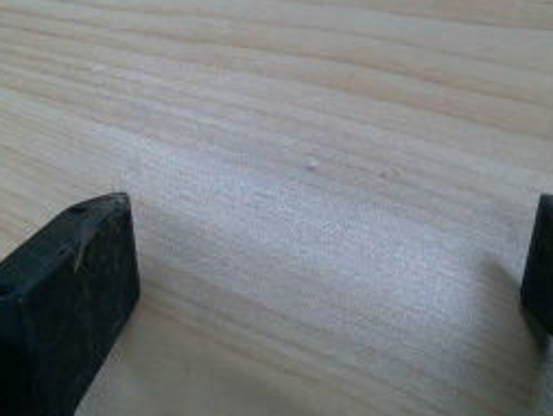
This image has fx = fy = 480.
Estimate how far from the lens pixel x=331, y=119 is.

120 mm

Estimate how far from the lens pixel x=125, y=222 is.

88 mm

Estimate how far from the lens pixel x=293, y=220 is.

108 mm

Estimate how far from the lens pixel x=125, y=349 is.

96 mm

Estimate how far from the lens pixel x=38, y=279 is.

62 mm

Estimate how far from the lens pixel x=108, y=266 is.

81 mm

